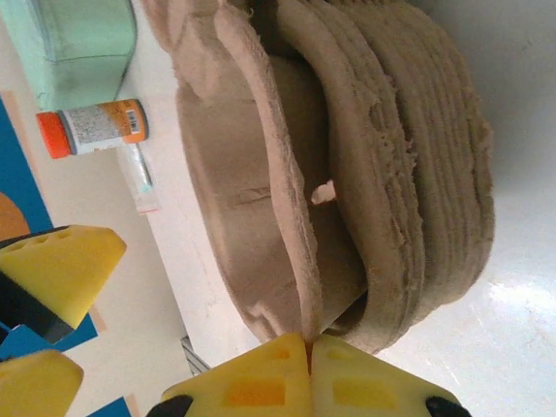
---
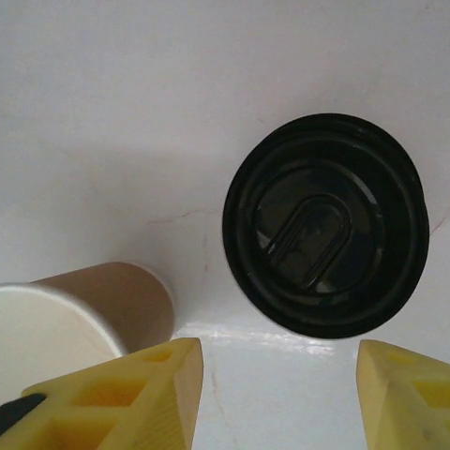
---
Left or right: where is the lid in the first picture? left
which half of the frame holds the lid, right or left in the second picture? right
